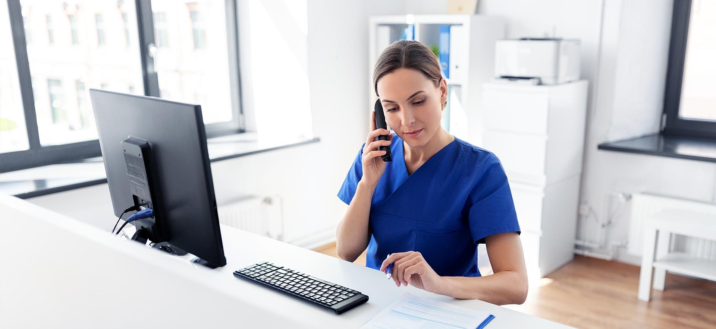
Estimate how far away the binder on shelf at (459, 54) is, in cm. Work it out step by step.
Edge pixels: (458, 25), (458, 84)
Actual size: about 38.0 cm
Size in pixels = 84 - 25 = 59 px
Focal length: about 570 px
Distance from the camera = focal length * actual size / size in pixels = 570 * 38.0 / 59 = 367.1 cm
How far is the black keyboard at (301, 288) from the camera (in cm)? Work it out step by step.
Edge pixels: (242, 267), (357, 306)
Actual size: about 26.9 cm
Size in pixels = sqrt((357 - 242)^2 + (306 - 267)^2) = 121 px
Distance from the camera = focal length * actual size / size in pixels = 570 * 26.9 / 121 = 126.7 cm
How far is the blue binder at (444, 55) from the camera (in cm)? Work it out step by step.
Edge pixels: (445, 25), (444, 76)
Actual size: about 33.3 cm
Size in pixels = sqrt((445 - 444)^2 + (76 - 25)^2) = 51 px
Distance from the camera = focal length * actual size / size in pixels = 570 * 33.3 / 51 = 372.2 cm
